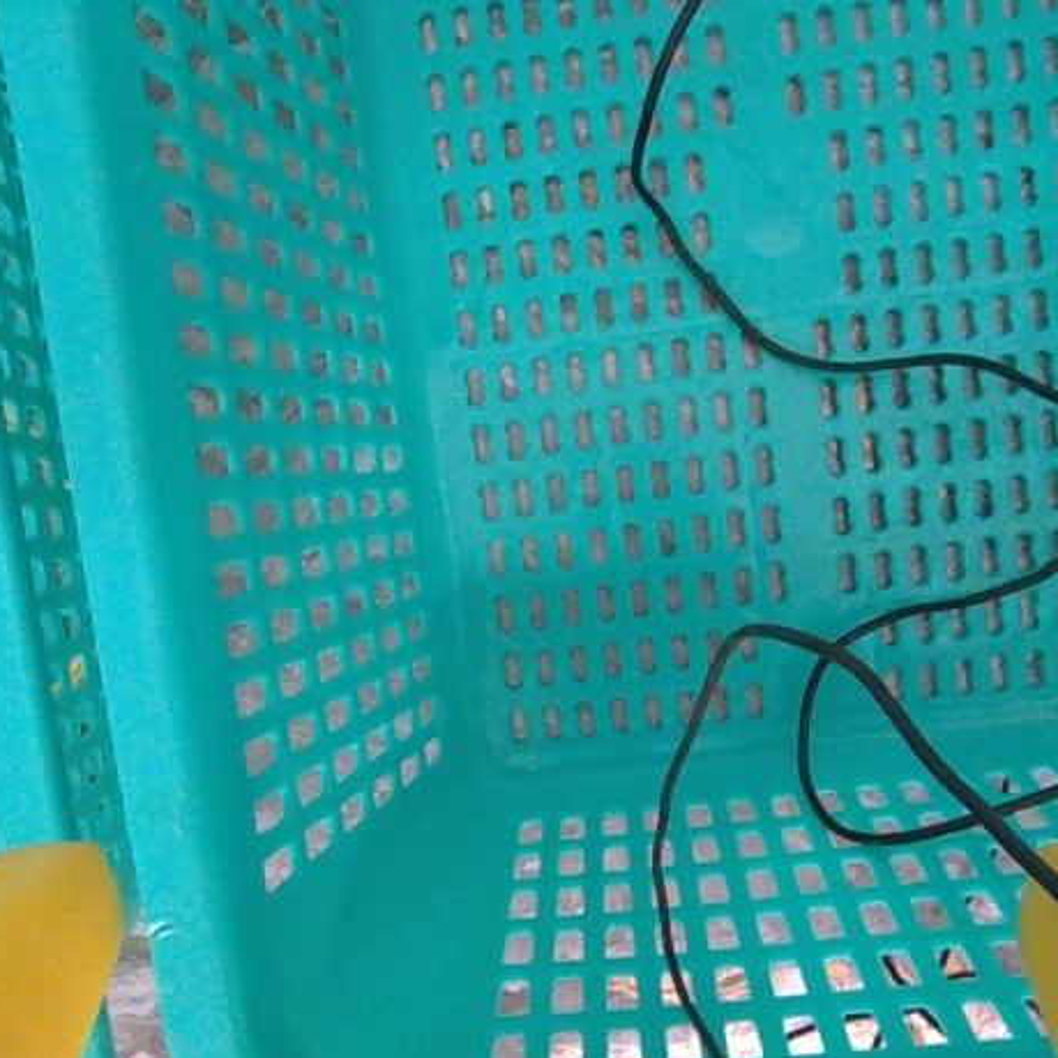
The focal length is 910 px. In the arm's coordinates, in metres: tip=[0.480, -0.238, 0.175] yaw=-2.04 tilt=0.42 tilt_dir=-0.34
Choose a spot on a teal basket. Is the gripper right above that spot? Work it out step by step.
Teal basket: at (436, 473)
Spot straight below the gripper: (599, 671)
Gap right in the image ≈ -0.042 m
Gap up in the image ≈ 0.052 m
Image right, in the arm's axes = (cos(yaw), sin(yaw)) = (cos(-2.04), sin(-2.04)) = (-0.452, -0.892)
Image up, in the arm's axes = (-sin(yaw), cos(yaw)) = (0.892, -0.452)
Move = gap right × image right + gap up × image up = -0.042 × (-0.452, -0.892) + 0.052 × (0.892, -0.452) = (0.065, 0.014) m
New position = tip + move = (0.480, -0.238) + (0.065, 0.014) = (0.545, -0.224) m
Length of the move = √(0.065² + 0.014²) = 0.066 m
Lined up (within 0.02 m)? 0.066 ≥ 0.02, so no
